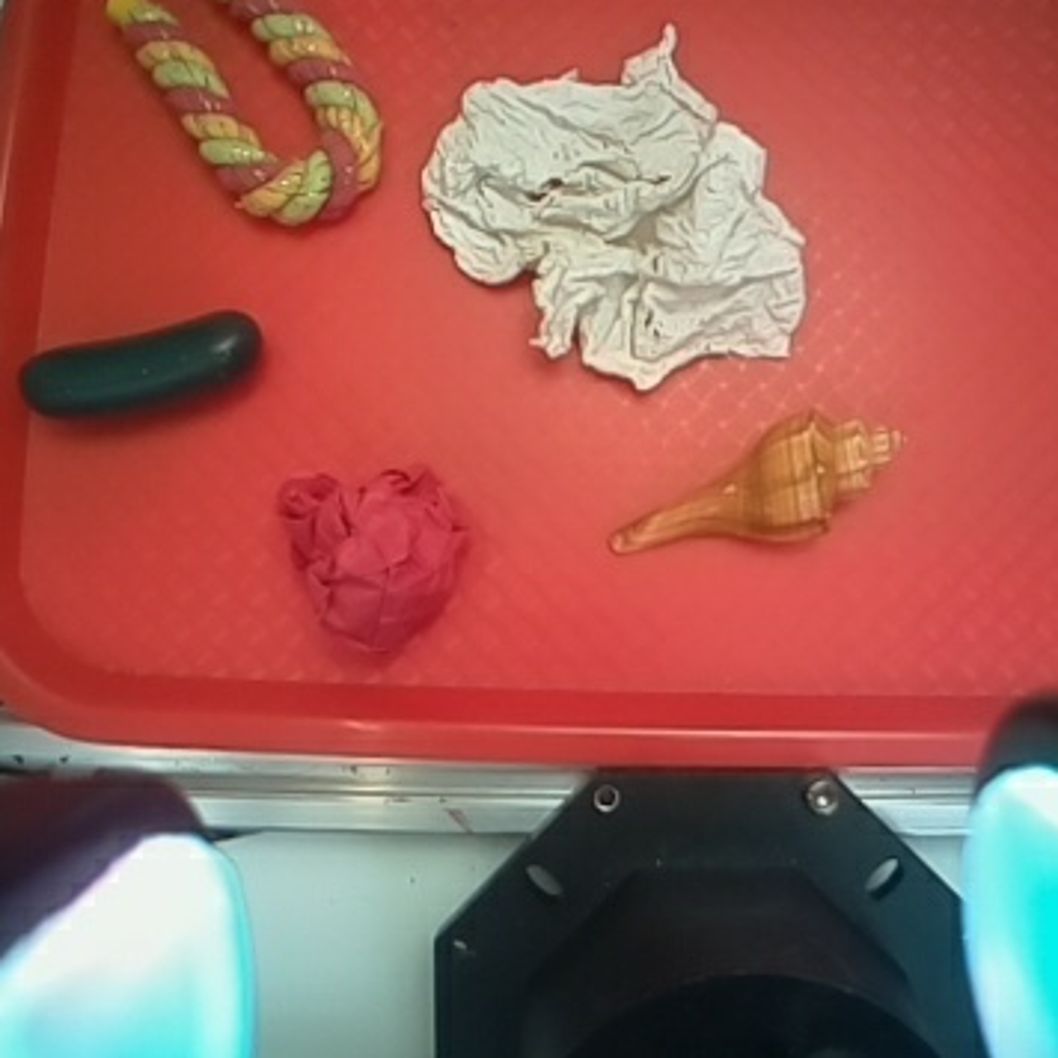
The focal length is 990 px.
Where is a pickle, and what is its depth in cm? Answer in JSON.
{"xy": [141, 364], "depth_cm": 25.7}
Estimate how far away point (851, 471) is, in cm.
24.9
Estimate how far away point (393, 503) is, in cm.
23.9
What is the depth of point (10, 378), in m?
0.269
